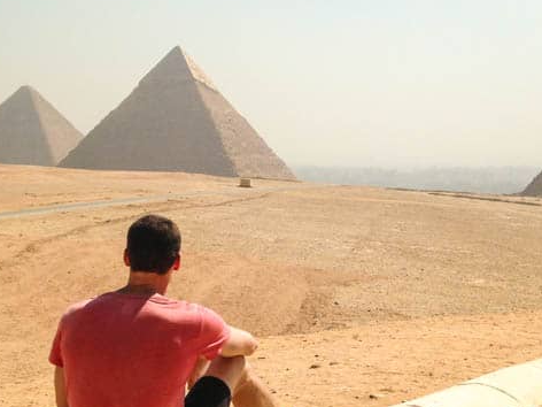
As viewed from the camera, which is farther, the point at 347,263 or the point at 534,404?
the point at 347,263

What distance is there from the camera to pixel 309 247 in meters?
14.6

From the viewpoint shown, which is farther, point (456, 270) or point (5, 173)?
point (5, 173)

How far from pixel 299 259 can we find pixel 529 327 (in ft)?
17.9

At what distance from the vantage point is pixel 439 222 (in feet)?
70.1

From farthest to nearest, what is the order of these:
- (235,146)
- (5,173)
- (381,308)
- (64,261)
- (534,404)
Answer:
1. (235,146)
2. (5,173)
3. (64,261)
4. (381,308)
5. (534,404)

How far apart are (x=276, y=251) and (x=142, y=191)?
51.9ft

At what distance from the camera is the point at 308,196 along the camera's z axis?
30022 mm

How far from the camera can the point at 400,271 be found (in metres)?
12.4

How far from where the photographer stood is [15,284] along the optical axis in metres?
10.2

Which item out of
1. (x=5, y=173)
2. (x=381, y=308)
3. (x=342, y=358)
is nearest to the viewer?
(x=342, y=358)

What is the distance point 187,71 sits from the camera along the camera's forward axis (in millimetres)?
78895

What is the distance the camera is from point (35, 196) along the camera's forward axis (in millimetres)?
23983

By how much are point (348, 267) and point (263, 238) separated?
3220 mm

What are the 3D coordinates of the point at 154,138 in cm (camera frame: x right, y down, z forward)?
(-1200, -662, 7236)

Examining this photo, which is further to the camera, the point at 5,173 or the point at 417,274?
the point at 5,173

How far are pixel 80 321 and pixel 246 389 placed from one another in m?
0.83

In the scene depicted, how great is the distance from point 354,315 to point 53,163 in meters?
74.5

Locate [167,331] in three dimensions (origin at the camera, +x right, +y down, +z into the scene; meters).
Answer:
(-0.36, 0.44, 2.38)

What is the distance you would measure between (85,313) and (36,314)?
24.2ft

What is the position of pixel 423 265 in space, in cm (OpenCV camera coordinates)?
(281, 115, 1325)

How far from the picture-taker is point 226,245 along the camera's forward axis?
14017mm

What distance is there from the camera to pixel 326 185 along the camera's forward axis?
4456 centimetres
